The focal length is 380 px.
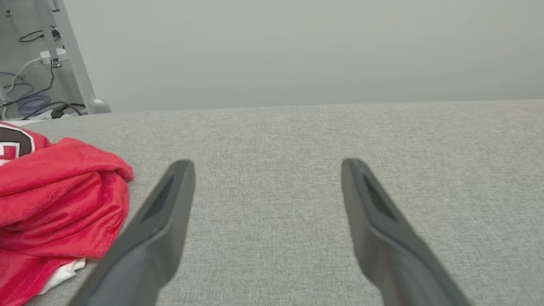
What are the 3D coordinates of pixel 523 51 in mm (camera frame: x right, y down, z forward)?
(418, -169, 629)

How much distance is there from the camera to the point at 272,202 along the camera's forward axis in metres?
0.316

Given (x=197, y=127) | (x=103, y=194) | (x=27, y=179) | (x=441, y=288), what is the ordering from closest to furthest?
(x=441, y=288) → (x=27, y=179) → (x=103, y=194) → (x=197, y=127)

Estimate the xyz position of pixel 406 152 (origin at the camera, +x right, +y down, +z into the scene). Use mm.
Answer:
(130, -1, 370)

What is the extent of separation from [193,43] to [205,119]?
26.4cm

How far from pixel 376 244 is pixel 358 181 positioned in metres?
0.019

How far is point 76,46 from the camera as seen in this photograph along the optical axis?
2.207ft

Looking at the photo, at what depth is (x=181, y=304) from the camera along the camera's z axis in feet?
0.804

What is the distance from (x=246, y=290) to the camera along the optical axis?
253mm

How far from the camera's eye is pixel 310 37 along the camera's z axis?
636mm

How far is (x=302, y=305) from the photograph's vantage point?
244mm

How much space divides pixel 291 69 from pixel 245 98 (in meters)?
0.105

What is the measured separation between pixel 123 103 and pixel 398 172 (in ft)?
1.929

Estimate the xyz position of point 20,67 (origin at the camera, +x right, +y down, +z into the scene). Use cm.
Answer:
(-108.2, -36.8, 152.5)

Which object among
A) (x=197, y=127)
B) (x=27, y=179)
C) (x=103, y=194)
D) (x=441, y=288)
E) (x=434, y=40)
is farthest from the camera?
(x=434, y=40)

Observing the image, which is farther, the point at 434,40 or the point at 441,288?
the point at 434,40

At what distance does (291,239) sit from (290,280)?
0.035 meters

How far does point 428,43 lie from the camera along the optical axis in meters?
0.630

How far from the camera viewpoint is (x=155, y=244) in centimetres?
7.5

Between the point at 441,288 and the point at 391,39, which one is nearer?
the point at 441,288

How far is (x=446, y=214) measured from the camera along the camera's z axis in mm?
301

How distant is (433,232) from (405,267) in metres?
0.238

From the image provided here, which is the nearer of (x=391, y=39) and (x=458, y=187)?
(x=458, y=187)
